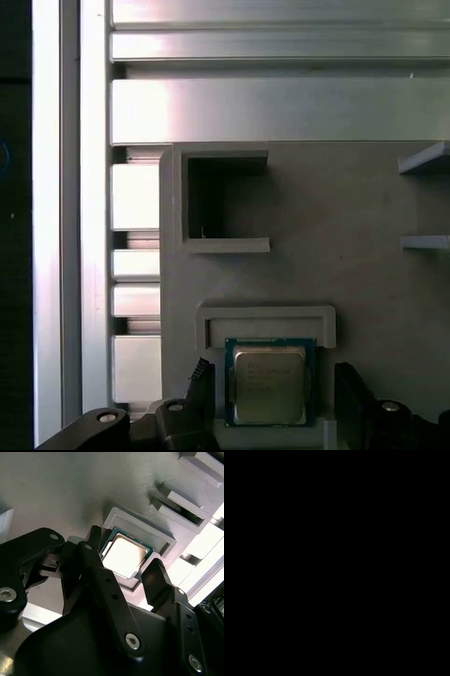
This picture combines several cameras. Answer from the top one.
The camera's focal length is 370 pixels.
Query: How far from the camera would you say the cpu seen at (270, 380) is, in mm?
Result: 149mm
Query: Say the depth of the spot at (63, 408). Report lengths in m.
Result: 0.176m
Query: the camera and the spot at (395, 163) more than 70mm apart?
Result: yes
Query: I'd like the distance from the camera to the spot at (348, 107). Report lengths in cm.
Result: 16.9cm
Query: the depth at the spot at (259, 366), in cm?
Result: 14.9cm
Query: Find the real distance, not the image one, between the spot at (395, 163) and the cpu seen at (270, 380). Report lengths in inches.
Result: 4.3in
